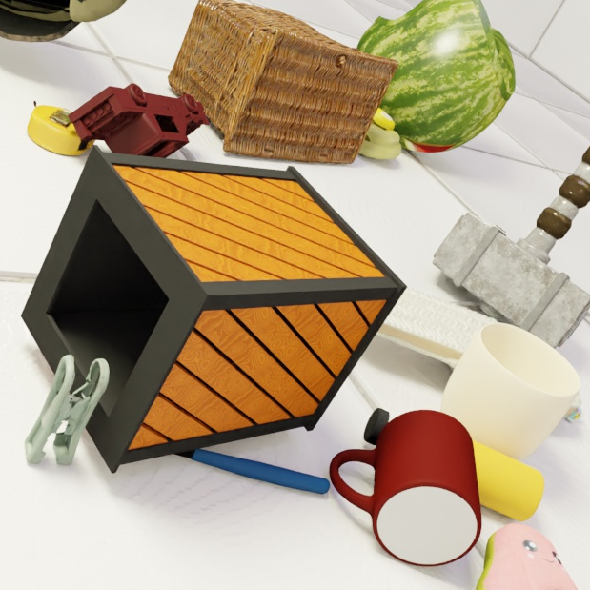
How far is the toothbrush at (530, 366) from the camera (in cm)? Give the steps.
Edge pixels: (487, 326), (580, 416)
True span across the view ≈ 14.0 cm
Apparent span = √((580 − 487)² + (416 − 326)²) = 129 px
Focal length ≈ 870 px
Depth = focal length × true span / apparent span = 870 × 14.0 / 129 = 94.4 cm
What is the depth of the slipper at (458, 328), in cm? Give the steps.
Edge pixels: (389, 314), (581, 399)
True span across the view ≈ 20.2 cm
Apparent span = √((581 − 389)² + (399 − 314)²) = 210 px
Depth = focal length × true span / apparent span = 870 × 20.2 / 210 = 83.7 cm
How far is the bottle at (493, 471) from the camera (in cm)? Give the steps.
Edge pixels: (369, 417), (540, 502)
True span across the view ≈ 15.0 cm
Apparent span = √((540 − 369)² + (502 − 417)²) = 191 px
Depth = focal length × true span / apparent span = 870 × 15.0 / 191 = 68.3 cm
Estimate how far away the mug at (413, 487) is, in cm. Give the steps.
Edge pixels: (422, 409), (422, 566)
True span across the view ≈ 11.1 cm
Apparent span = 566 − 409 = 157 px
Depth = focal length × true span / apparent span = 870 × 11.1 / 157 = 61.5 cm
